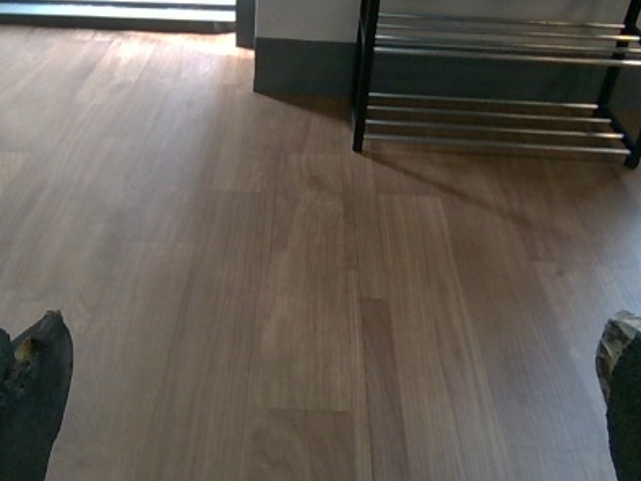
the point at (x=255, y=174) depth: 106.7cm.
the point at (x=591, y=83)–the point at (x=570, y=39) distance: 12.8cm.
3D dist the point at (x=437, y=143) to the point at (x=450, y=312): 45.5cm.
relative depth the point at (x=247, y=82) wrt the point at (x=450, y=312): 55.0cm.
